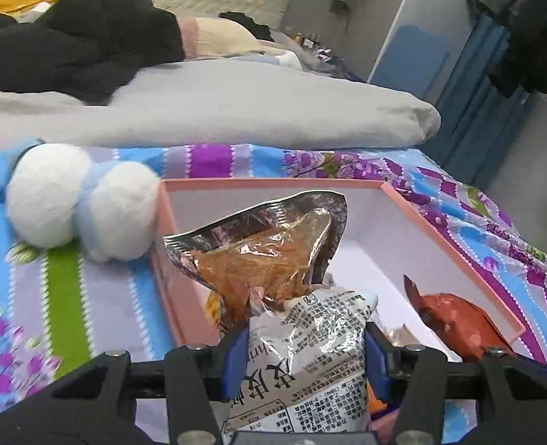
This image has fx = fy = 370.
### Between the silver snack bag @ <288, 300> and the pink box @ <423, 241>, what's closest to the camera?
The silver snack bag.

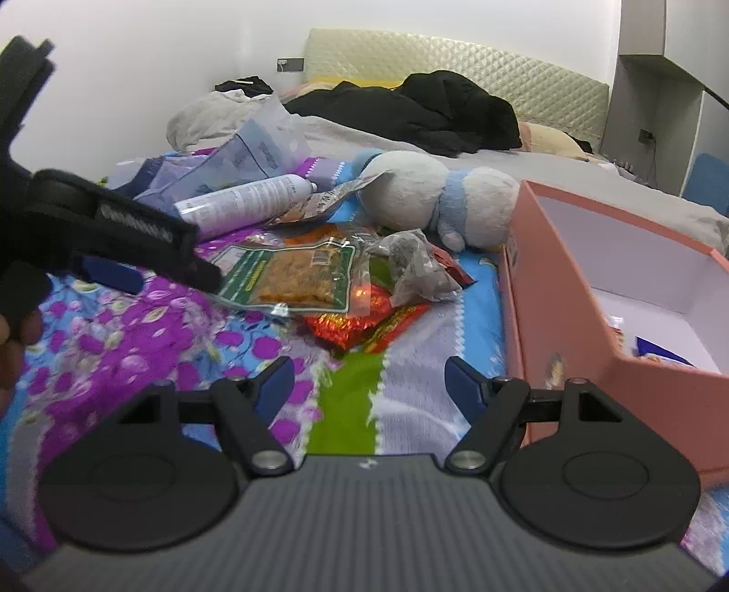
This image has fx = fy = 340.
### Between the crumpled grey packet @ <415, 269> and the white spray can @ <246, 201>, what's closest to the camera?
The crumpled grey packet.

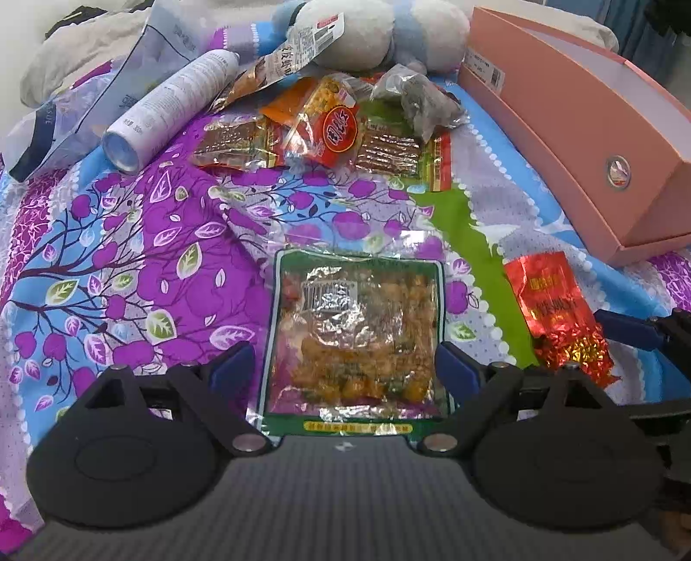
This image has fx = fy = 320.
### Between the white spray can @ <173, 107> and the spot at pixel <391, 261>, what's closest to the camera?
The spot at pixel <391, 261>.

